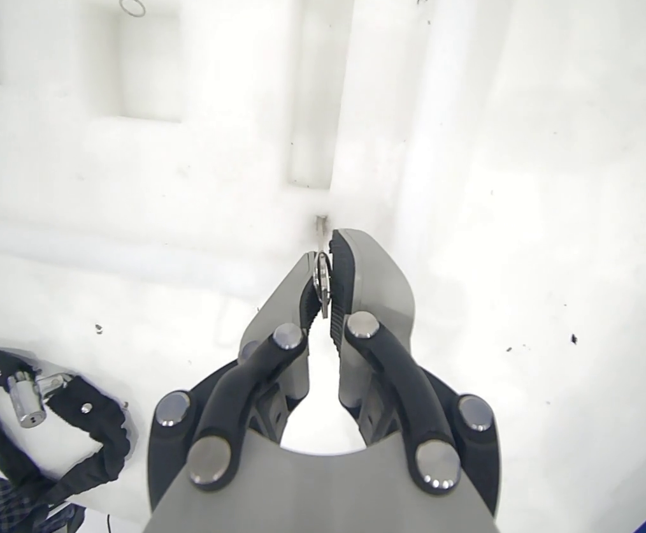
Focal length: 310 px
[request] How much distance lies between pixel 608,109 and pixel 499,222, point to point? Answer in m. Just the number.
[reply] 0.077
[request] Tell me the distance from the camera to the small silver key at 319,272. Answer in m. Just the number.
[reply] 0.114
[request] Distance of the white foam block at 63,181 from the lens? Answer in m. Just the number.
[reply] 0.166
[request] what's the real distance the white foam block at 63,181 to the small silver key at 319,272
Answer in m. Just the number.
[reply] 0.158
